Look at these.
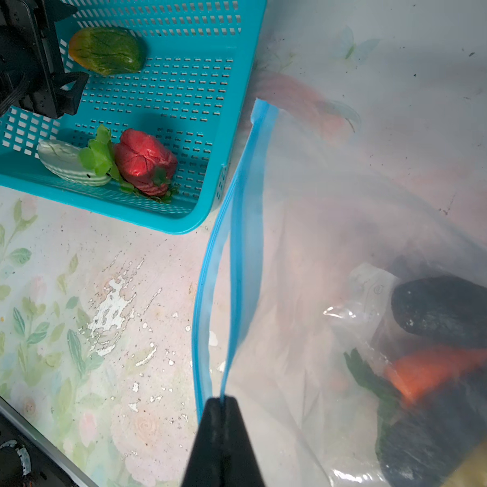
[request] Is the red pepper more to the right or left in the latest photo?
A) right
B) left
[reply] B
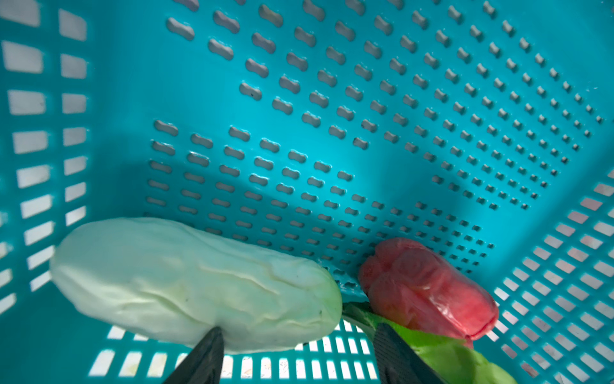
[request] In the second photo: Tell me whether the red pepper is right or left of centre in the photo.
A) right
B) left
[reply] A
